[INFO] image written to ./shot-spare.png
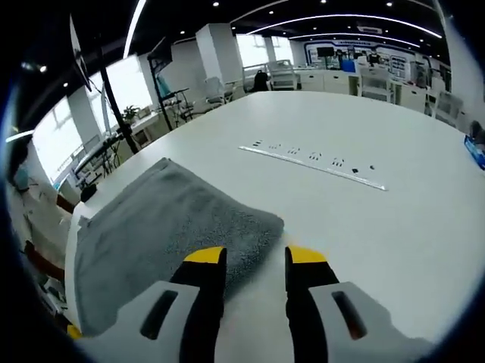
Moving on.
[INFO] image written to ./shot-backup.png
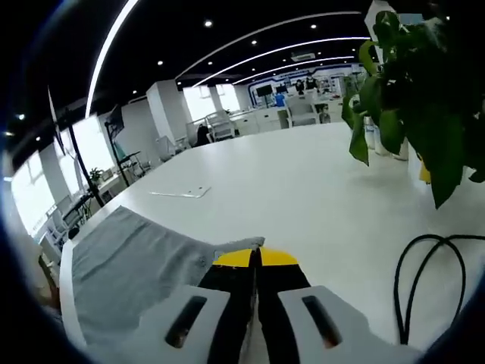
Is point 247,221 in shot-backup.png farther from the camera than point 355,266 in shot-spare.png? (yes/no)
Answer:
yes
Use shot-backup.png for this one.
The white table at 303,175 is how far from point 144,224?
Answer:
approx. 406 mm
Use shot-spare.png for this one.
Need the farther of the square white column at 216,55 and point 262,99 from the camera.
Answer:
the square white column at 216,55
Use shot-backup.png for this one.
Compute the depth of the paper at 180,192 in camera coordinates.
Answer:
approx. 445 mm
